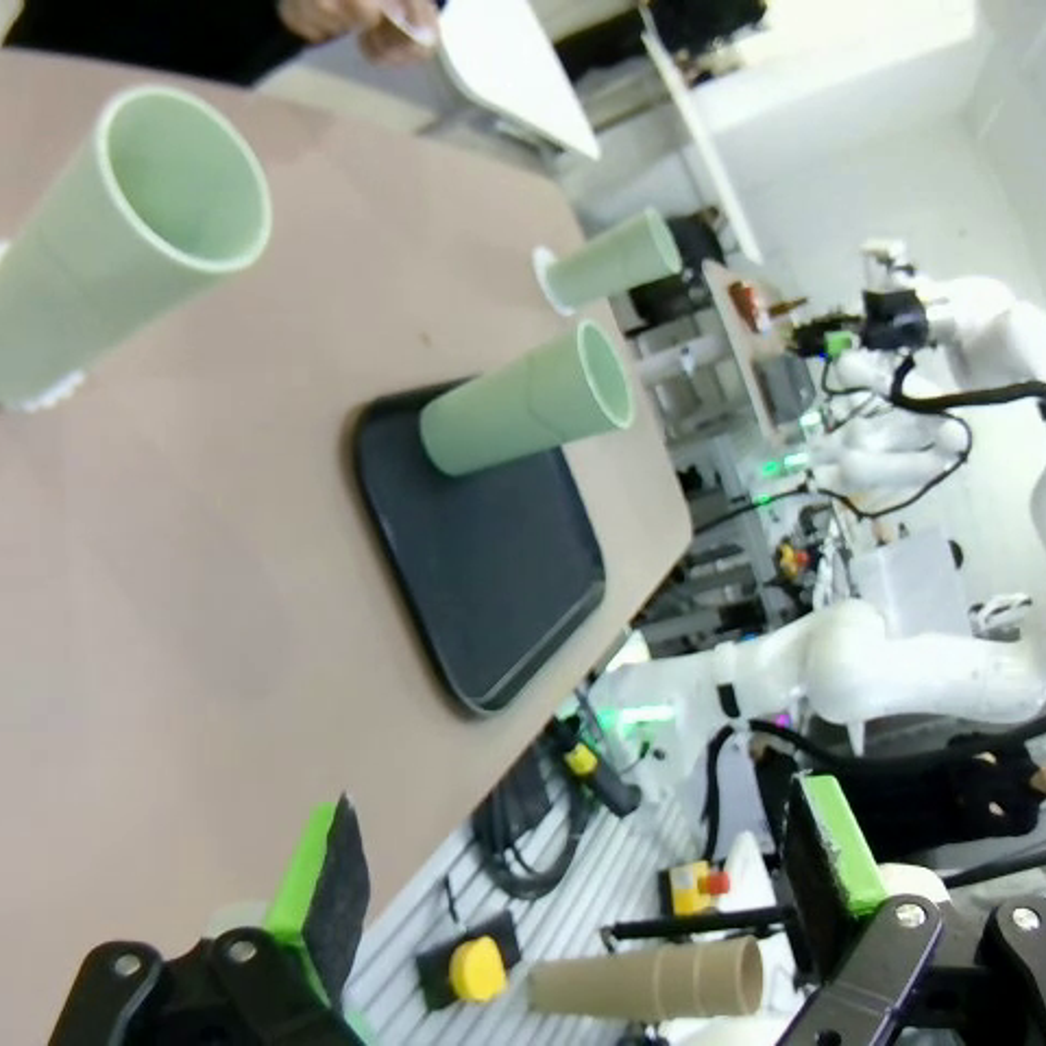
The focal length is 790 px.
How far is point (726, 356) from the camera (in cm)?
249.2
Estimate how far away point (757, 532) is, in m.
2.315
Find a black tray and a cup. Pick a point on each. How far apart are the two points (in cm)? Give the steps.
Black tray: pixel (491, 550), depth ≈ 69.4 cm
Cup: pixel (565, 391), depth ≈ 56.4 cm
Gap in the image plane ≈ 13.0 cm
Depth gap = 69.4 - 56.4 = 13.0 cm
Straight-line distance = sqrt(gap in the image plane^2 + depth gap^2) = sqrt(13.0^2 + 13.0^2) = 18.4 cm
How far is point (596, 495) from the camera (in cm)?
92.9
